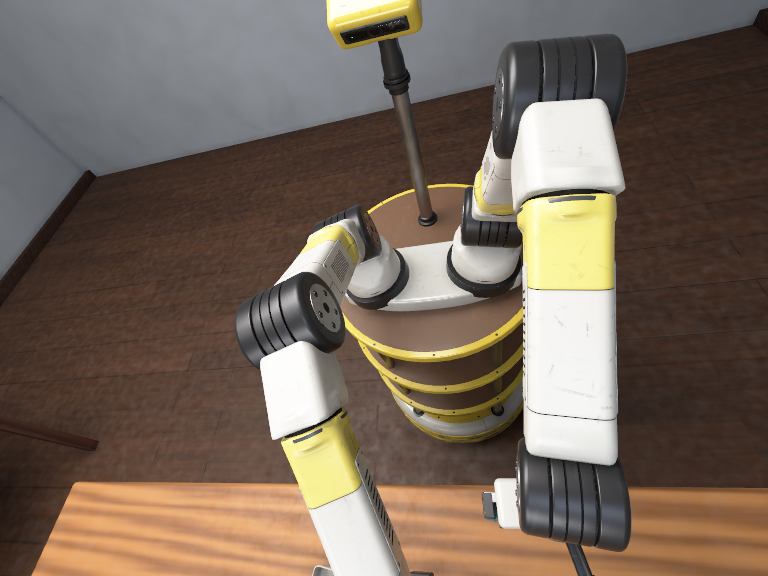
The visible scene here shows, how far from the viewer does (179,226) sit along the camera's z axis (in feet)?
9.76

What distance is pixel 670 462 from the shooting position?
4.333ft

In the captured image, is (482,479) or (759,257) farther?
(759,257)

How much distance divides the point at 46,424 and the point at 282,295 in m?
2.70

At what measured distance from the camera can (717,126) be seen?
7.013 ft

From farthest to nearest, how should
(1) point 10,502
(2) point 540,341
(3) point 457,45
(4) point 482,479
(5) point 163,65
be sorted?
1. (5) point 163,65
2. (3) point 457,45
3. (1) point 10,502
4. (4) point 482,479
5. (2) point 540,341

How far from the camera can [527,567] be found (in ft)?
2.29

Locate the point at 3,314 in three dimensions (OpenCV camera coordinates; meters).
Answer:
(-3.030, 0.211, 2.909)

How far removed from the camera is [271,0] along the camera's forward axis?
8.401 feet

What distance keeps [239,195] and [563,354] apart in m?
3.14

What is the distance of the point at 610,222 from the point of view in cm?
27.2

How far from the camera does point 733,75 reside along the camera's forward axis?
2.34 metres

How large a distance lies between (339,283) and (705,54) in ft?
11.23

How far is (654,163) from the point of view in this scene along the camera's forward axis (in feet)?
6.90

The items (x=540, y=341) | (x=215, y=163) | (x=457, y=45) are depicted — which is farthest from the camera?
(x=215, y=163)

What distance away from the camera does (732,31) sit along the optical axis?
258.6cm

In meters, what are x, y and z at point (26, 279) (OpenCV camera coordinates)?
(-3.048, -0.072, 3.114)

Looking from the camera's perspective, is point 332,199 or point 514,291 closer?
point 514,291

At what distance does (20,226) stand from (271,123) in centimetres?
240.0

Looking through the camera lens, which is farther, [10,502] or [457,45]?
[457,45]

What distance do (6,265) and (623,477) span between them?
14.557 ft

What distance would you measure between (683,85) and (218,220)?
3408mm

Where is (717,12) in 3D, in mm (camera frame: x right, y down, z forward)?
(2303, -1902, 2522)
